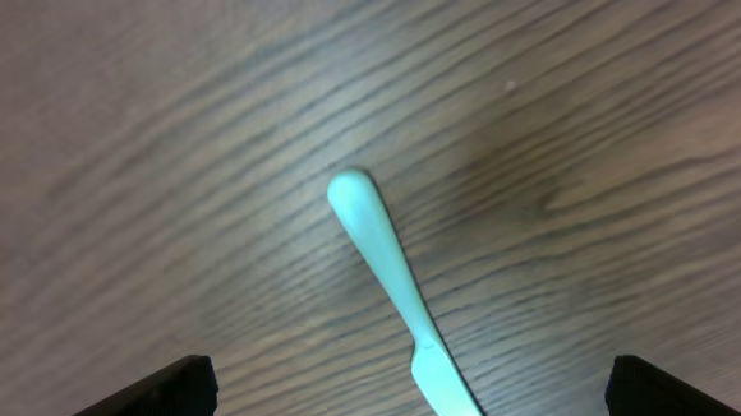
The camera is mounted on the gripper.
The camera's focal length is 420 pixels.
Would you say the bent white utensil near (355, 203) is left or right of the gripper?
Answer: Left.
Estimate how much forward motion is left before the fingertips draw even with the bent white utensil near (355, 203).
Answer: 10.9 cm.
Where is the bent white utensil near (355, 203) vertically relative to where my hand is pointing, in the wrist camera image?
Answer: Up: 0.1 cm.
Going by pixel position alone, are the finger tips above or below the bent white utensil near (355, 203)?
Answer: Below.
